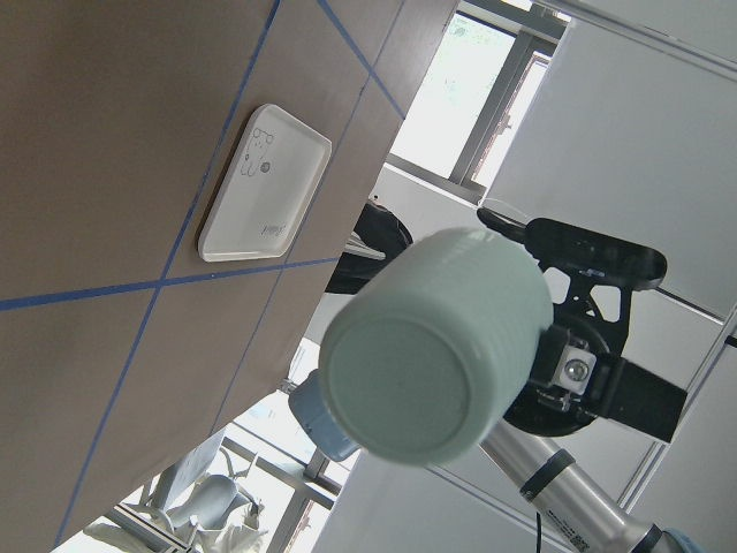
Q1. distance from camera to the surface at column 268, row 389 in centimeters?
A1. 141.8 centimeters from the camera.

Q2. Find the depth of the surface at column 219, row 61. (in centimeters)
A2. Its depth is about 55.5 centimeters.

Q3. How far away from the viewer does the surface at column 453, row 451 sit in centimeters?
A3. It's about 25.5 centimeters away.

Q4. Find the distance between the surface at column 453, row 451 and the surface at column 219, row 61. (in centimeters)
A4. Around 47.2 centimeters.

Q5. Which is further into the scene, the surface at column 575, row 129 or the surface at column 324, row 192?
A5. The surface at column 575, row 129, it's more distant.

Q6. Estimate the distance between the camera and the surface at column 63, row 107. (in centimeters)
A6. 40.7 centimeters.

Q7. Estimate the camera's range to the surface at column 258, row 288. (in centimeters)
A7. It's roughly 97.9 centimeters from the lens.

